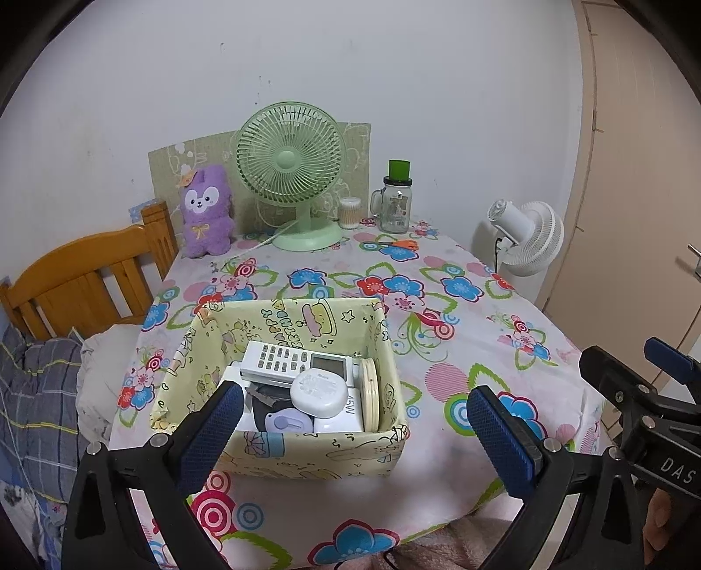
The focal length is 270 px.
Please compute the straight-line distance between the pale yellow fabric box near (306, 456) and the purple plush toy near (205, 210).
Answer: 22.4 inches
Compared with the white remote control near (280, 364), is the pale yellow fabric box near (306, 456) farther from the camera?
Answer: nope
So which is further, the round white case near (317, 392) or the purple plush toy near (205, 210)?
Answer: the purple plush toy
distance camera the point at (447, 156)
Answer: 28.1 inches
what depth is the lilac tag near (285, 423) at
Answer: 8.7 inches
